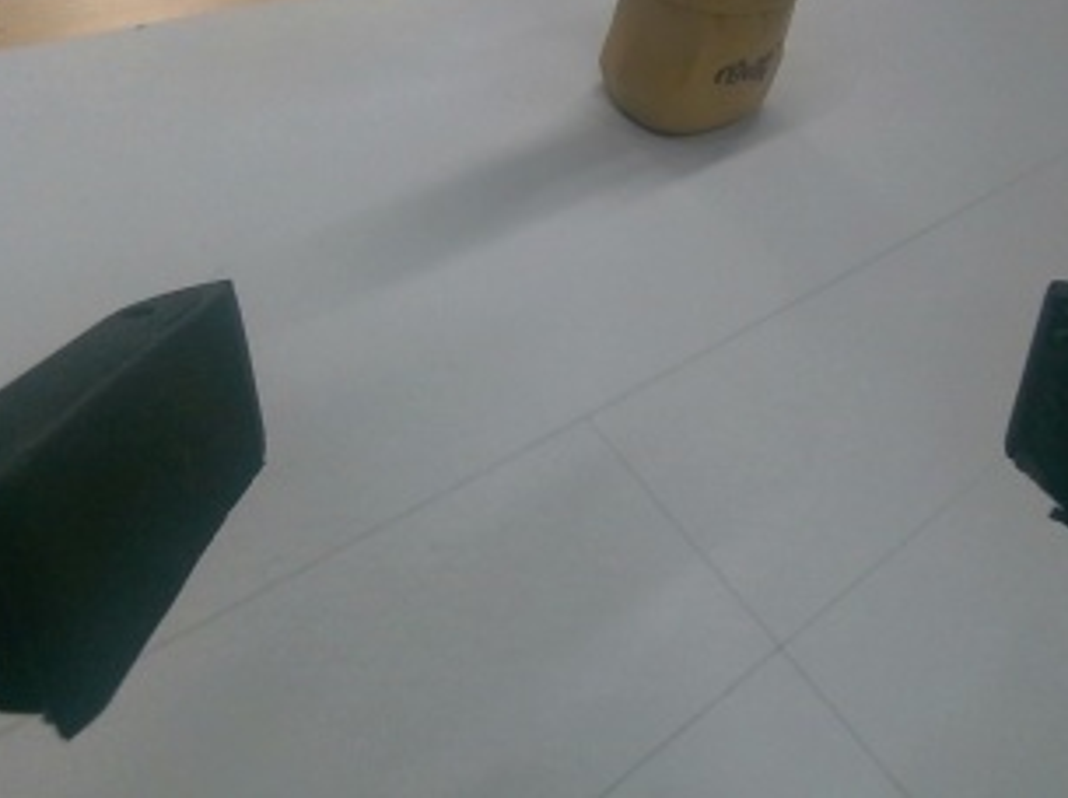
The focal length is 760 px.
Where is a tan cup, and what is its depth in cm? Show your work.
Location: (702, 43)
Endpoints: (604, 47), (782, 47)
Apparent size = 782 − 604 = 178 px
Actual size ≈ 8.1 cm
Depth = focal length × actual size / apparent size = 760 × 8.1 / 178 = 34.6 cm
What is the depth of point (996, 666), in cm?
21.6
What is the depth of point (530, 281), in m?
0.288
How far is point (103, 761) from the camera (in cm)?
17.3
